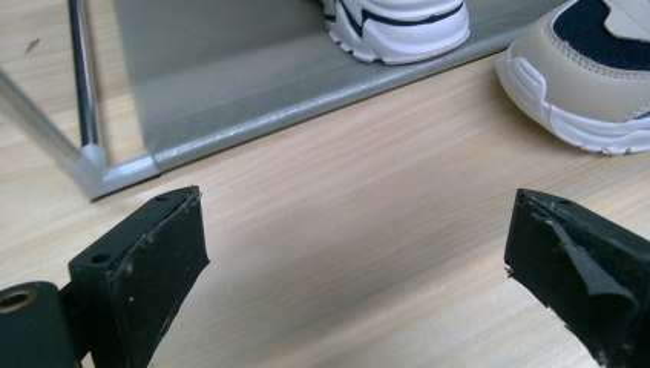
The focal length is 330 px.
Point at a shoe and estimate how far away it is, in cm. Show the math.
Position in the image: (391, 31)
Edges: (328, 32), (468, 32)
Size in the image = 468 − 328 = 140 px
True size ≈ 8.7 cm
Depth = focal length × true size ÷ size in the image = 330 × 8.7 ÷ 140 = 20.5 cm
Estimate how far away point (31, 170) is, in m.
0.175
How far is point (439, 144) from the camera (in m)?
0.182
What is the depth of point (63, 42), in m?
0.228
